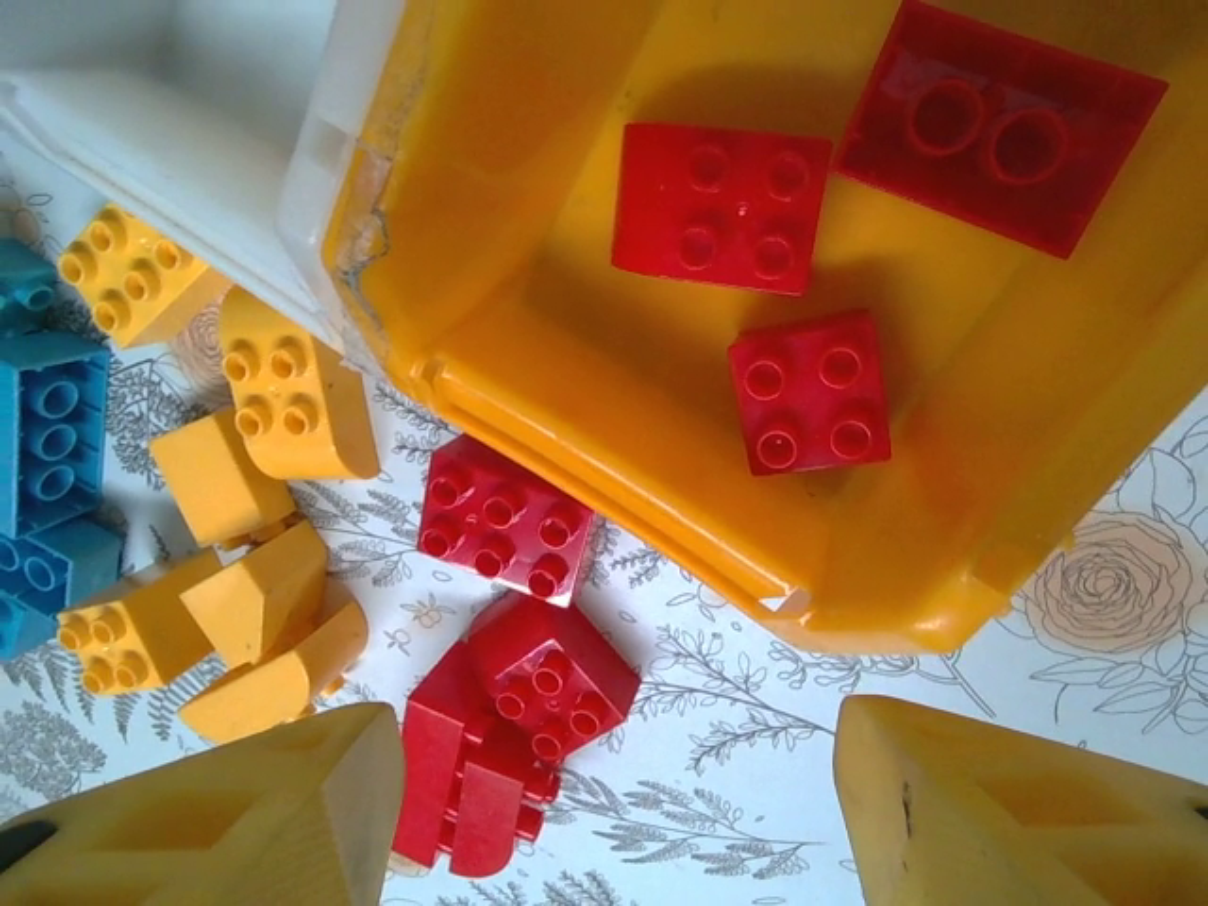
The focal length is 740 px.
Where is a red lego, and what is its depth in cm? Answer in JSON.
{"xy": [984, 123], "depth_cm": 13.4}
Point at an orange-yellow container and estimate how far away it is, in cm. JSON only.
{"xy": [1039, 367], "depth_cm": 12.2}
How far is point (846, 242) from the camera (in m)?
0.17
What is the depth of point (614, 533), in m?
0.21
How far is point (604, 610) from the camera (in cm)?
22.1
